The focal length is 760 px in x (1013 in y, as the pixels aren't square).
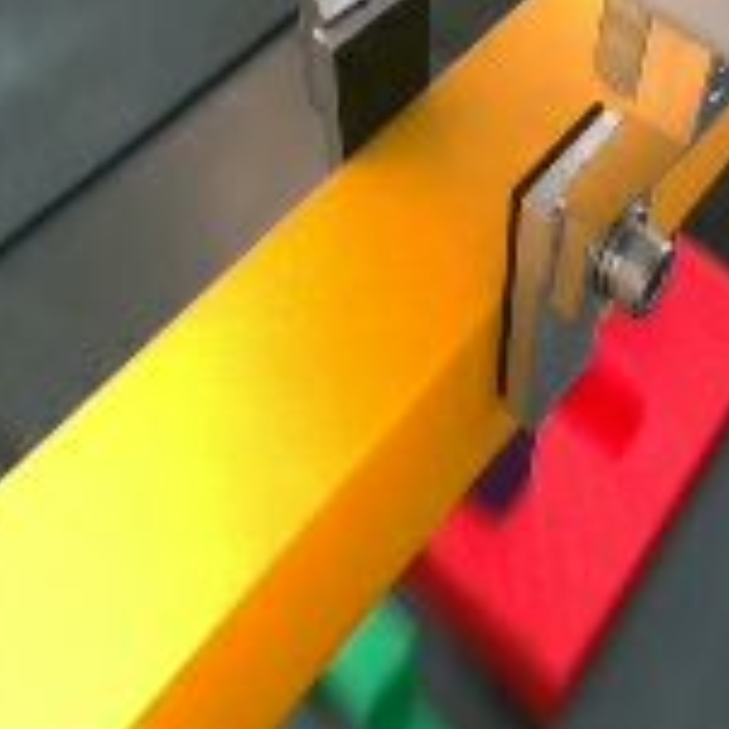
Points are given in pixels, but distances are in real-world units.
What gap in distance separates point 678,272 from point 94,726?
1.415 feet

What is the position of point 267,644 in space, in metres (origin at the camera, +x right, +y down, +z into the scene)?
(-0.015, 0.033, 0.118)

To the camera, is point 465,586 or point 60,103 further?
point 60,103

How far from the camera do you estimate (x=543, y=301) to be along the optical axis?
0.404 ft

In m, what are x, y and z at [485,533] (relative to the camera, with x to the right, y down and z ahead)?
(0.062, 0.065, 0.380)

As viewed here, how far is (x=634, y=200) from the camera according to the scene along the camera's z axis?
115 mm

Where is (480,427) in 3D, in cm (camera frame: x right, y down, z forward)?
(2.3, 0.9, 14.6)

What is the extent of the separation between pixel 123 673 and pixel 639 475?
34.0 cm

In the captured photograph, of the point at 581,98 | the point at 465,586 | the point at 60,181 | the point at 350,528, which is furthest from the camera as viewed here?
the point at 60,181

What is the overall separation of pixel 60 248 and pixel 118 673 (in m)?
0.516

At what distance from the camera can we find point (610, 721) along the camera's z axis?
15.10 inches

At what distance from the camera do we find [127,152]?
62.2 cm

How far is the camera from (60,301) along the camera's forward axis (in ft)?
1.800

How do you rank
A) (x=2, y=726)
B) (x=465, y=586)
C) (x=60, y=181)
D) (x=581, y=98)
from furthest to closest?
(x=60, y=181) → (x=465, y=586) → (x=581, y=98) → (x=2, y=726)

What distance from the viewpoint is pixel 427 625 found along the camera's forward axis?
0.417m

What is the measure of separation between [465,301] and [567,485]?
281 mm

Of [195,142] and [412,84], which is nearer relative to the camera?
[412,84]

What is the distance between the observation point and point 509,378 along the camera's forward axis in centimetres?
13.6

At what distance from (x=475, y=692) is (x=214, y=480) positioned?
31.5cm

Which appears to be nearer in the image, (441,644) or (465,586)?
(465,586)

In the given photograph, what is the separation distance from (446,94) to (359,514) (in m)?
0.071

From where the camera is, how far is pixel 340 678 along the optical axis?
0.302 m

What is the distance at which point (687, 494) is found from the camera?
44.2 centimetres
